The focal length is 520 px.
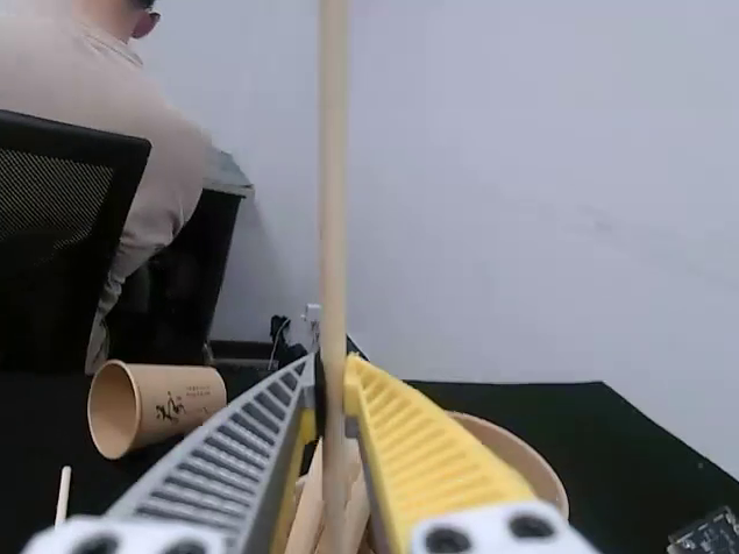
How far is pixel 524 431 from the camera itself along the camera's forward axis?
1.948 ft

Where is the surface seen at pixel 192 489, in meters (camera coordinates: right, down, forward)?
(-0.028, 0.034, 0.084)

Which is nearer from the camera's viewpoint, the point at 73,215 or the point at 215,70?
the point at 73,215

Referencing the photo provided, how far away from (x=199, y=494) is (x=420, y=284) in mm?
1041

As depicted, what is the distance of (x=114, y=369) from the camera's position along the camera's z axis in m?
0.41

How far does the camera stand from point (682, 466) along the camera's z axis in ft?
2.06

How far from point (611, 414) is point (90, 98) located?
0.75 meters

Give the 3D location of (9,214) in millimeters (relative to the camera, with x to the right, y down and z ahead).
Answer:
(-373, -65, 547)

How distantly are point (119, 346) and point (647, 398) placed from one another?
0.80 m

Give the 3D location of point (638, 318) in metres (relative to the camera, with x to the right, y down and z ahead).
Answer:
(0.370, 0.057, 0.726)

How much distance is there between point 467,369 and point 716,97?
573mm

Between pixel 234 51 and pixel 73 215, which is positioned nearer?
pixel 73 215

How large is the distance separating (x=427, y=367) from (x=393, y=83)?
0.65m

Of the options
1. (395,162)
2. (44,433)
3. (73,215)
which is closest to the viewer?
(44,433)

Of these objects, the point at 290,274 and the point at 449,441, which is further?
the point at 290,274

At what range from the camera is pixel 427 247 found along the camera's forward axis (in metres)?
1.10

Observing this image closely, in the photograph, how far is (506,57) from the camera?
3.039 feet

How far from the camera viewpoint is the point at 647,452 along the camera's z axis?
0.63 meters

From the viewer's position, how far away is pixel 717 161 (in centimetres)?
65.2

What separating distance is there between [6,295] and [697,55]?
89.1 cm

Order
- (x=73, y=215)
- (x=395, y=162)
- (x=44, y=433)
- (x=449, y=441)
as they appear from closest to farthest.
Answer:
(x=449, y=441) → (x=44, y=433) → (x=73, y=215) → (x=395, y=162)

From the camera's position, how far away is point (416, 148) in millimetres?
1143

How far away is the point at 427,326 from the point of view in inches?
42.88
